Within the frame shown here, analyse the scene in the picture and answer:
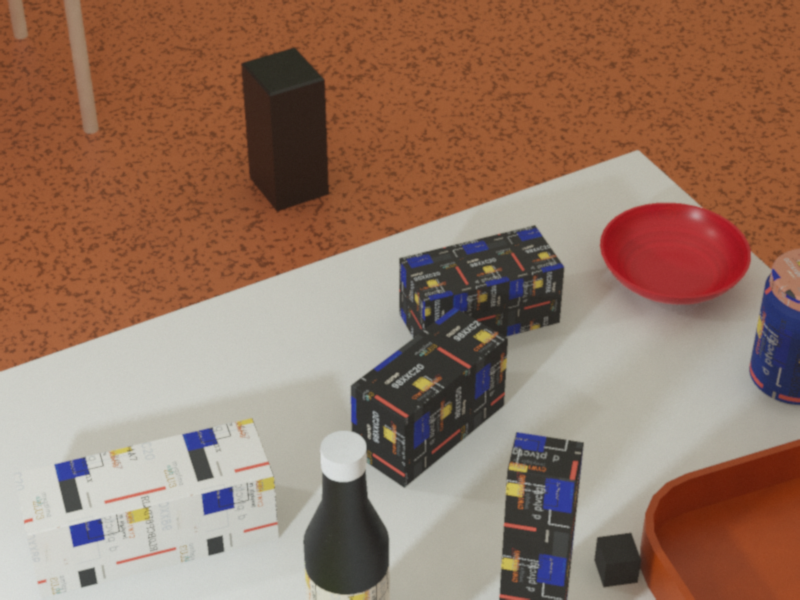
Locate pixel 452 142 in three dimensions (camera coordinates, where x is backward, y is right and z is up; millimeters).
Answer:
(-3124, 99, 296)

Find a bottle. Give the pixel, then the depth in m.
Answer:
(346,529), 1.121 m

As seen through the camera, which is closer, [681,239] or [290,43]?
[681,239]

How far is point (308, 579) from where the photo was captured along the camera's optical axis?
3.814 ft

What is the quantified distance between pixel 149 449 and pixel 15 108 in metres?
2.036

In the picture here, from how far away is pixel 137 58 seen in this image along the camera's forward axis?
3.338m

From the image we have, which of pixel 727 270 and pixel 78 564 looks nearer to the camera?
pixel 78 564

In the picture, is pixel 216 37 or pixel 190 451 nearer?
pixel 190 451

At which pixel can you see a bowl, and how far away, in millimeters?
[675,252], 1600 millimeters

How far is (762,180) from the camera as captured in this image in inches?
119.54

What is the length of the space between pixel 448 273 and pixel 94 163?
172.5 centimetres

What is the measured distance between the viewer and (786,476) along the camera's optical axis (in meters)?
1.374

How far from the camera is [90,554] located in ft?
4.187

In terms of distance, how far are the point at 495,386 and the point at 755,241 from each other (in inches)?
62.65

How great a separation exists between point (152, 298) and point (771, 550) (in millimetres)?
1643

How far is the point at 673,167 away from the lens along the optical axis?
306.6cm

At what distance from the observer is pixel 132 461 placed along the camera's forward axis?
1297mm

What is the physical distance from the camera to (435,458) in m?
1.394

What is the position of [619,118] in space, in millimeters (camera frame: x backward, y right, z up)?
(-3183, 420, 348)
